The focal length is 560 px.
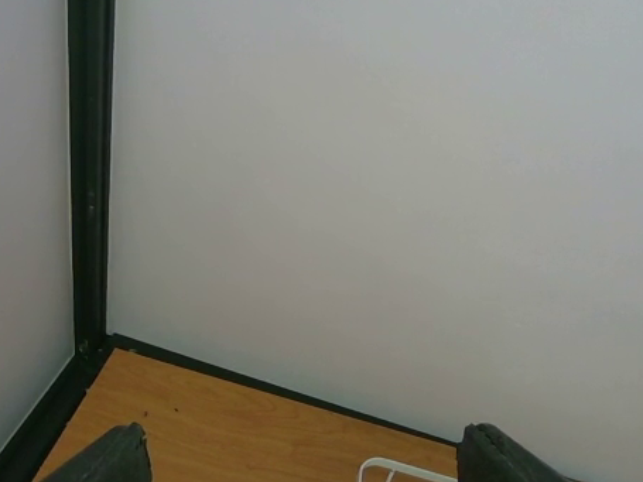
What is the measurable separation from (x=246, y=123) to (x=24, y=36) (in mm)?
194

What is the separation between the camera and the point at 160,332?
68.5 centimetres

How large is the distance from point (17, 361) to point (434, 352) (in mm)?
447

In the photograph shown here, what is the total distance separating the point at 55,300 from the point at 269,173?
0.285 m

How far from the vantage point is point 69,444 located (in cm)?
54.2

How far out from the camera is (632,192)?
49.3 centimetres

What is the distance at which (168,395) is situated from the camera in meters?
0.625

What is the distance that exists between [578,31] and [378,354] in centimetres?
38.0

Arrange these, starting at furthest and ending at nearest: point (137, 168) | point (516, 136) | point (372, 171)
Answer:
1. point (137, 168)
2. point (372, 171)
3. point (516, 136)

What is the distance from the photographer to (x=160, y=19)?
47.7 cm

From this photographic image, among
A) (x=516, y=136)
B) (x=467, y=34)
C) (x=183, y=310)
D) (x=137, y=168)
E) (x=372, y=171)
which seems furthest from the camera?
(x=183, y=310)

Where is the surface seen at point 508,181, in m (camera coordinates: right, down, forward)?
(0.167, -0.053, 0.506)

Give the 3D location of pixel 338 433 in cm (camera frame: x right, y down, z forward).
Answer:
(2.0, 22.6, 64.5)

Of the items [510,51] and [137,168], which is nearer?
[510,51]

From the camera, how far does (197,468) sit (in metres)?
0.560

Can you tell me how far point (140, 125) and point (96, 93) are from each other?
50 millimetres

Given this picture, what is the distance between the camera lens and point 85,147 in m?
0.532

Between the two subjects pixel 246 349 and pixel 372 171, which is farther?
pixel 246 349

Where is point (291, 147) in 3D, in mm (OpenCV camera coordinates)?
(-28, -88, 523)

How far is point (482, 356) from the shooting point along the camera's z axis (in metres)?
0.618

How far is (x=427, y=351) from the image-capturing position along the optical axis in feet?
2.054

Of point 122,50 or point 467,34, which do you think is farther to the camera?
point 122,50

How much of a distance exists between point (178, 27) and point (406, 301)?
350 millimetres
